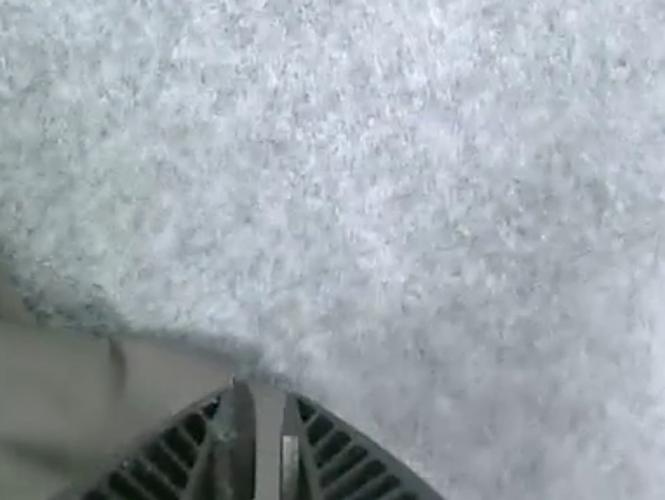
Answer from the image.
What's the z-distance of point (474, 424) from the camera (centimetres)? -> roughly 24.3 cm
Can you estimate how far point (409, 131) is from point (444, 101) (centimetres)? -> roughly 1.4 cm
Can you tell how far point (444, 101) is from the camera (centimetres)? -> roughly 23.8 cm
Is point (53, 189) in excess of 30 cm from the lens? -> no
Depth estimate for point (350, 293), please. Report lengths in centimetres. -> roughly 22.9 cm
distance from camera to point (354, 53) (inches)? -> roughly 9.0 in
